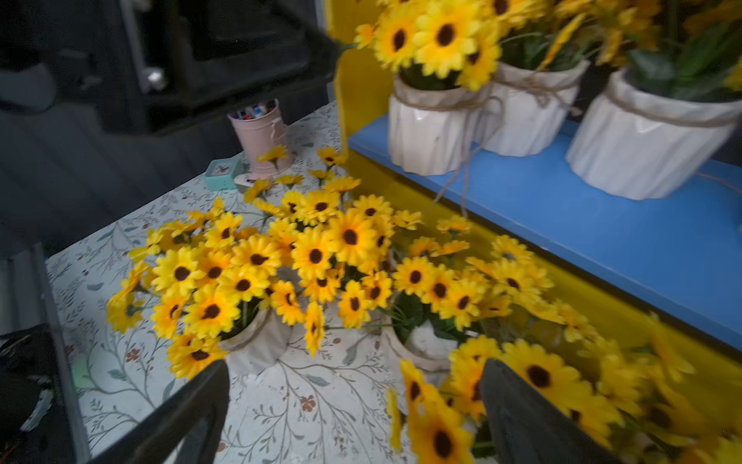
Poking the sunflower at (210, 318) so it moves toward the image's vertical centre line: left or right side?
left
From the camera's view, which side of the gripper is the sunflower on, right or left?
left
